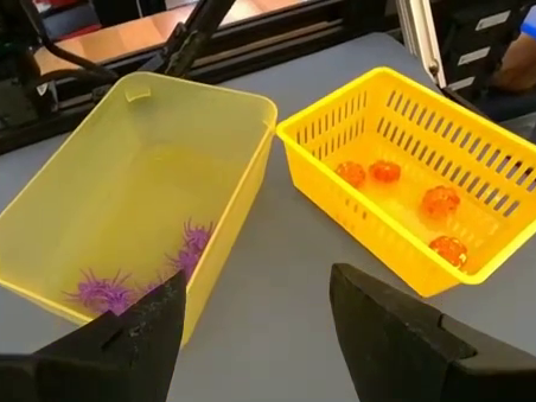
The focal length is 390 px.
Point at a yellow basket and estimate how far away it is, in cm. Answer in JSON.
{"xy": [438, 178], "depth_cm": 29.1}
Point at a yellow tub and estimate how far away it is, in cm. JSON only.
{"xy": [131, 191], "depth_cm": 31.2}
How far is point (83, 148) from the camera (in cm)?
26.9
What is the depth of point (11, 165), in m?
0.35
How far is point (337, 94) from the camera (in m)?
0.28
